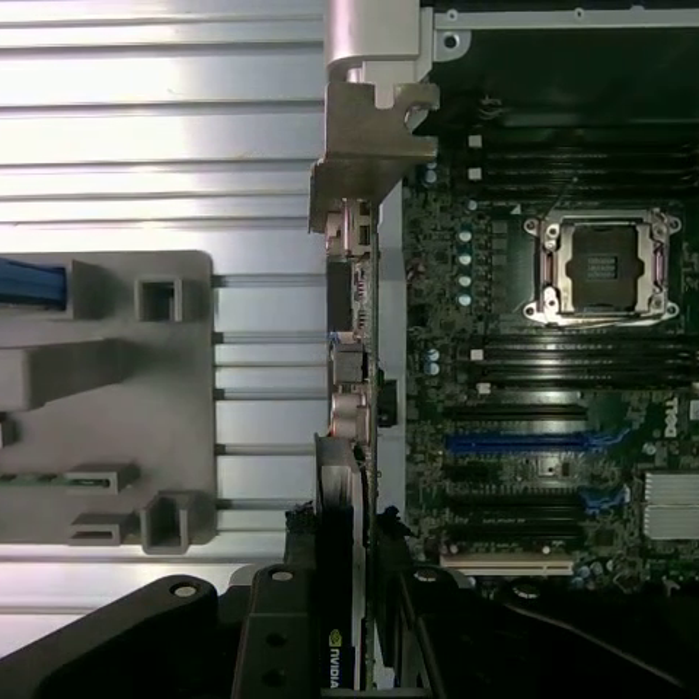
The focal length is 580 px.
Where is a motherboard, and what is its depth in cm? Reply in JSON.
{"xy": [596, 275], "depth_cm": 37.3}
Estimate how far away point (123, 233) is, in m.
0.404
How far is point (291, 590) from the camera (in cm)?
10.1
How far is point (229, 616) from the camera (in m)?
0.101
